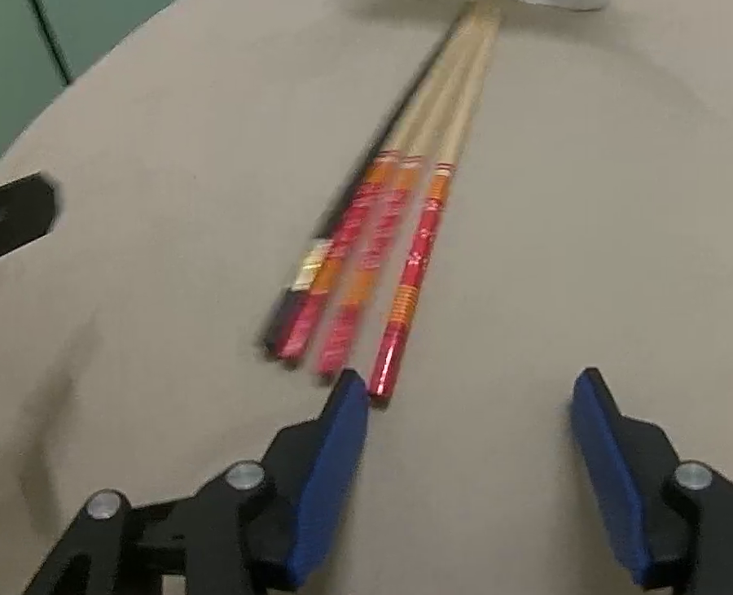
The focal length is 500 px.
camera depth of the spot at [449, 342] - 0.138 m
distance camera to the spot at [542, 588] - 0.096 m
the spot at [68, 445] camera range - 0.141 m
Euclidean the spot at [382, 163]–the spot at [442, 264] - 0.052 m
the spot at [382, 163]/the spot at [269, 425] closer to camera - the spot at [269, 425]
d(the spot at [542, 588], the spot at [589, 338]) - 0.070 m
